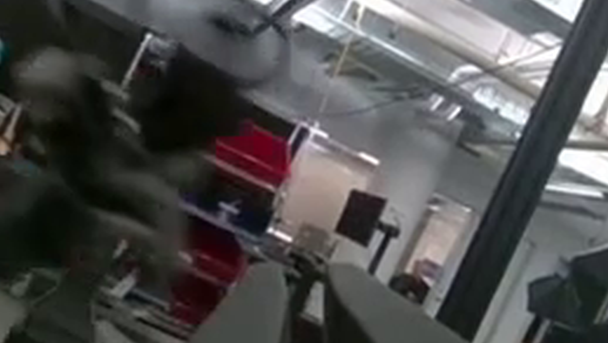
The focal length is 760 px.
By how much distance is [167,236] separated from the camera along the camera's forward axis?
15.23 inches

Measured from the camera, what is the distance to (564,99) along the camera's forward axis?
686mm

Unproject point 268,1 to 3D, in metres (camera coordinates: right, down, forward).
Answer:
(-0.221, -1.009, 4.519)

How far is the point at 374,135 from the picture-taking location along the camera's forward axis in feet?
15.310

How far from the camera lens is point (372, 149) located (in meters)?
4.652

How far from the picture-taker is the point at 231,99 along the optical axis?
460mm

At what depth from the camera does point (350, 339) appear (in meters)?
0.087

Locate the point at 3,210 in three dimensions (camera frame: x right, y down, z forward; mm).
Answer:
(-159, 21, 389)

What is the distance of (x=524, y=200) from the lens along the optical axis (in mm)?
691

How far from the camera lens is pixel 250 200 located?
12.479 feet

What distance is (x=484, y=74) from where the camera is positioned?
180.07 inches
